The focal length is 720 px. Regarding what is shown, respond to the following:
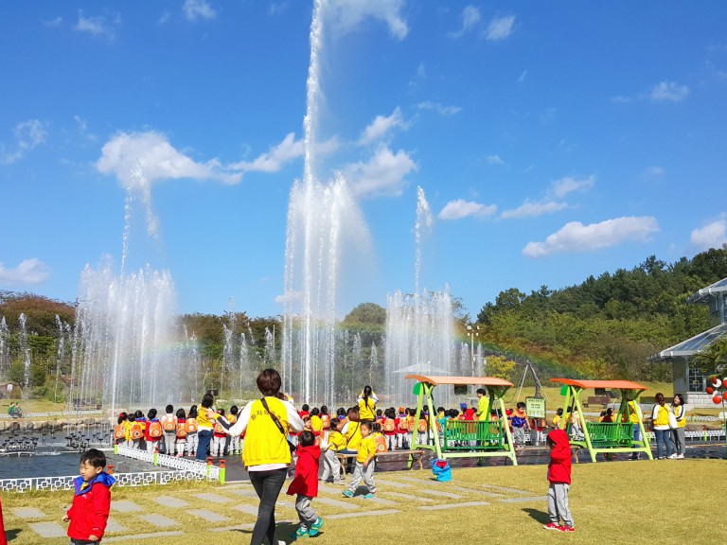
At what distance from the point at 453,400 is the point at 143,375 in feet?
56.8

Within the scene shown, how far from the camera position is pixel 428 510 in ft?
32.5

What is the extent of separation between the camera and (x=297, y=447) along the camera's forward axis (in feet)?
29.2

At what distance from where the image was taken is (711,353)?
33547 millimetres

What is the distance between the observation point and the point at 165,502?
10508mm

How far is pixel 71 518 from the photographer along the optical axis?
6.08 meters

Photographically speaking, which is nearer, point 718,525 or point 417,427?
point 718,525

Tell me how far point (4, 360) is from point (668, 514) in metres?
48.1

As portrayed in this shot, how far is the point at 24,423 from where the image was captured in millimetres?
29633

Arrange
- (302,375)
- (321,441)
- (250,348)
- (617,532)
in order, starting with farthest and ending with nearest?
1. (250,348)
2. (302,375)
3. (321,441)
4. (617,532)

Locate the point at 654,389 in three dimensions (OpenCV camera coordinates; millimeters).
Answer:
(22177, 8919, 55300)

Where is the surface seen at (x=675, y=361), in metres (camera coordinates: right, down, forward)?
(20.54, 5.90, 47.81)

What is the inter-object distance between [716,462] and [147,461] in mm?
12786

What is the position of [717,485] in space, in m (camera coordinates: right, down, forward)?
(6.05, 3.66, 12.43)

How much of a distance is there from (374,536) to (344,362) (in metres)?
45.1

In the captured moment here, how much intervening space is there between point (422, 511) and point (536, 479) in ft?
13.2

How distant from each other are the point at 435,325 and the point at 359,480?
29.3 m

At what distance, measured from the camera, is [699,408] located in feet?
136

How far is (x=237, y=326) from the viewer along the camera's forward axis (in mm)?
67003

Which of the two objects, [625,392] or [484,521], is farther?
[625,392]

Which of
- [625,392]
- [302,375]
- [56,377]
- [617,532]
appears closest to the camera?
[617,532]

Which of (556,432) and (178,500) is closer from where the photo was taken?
(556,432)

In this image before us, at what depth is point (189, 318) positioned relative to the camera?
2639 inches
